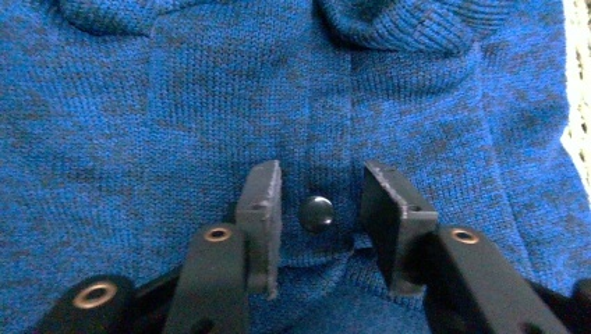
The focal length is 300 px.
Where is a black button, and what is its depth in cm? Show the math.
Position in the image: (317, 212)
Edge pixels: (315, 195), (315, 233)
Size in the image = 233 - 195 = 38 px
Real size: about 1.3 cm
Distance = focal length * real size / size in the image = 300 * 1.3 / 38 = 10.3 cm
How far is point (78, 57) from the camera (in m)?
0.094
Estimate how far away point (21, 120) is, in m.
0.093
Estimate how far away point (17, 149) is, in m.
0.093
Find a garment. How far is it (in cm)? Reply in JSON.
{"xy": [173, 118], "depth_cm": 10.1}
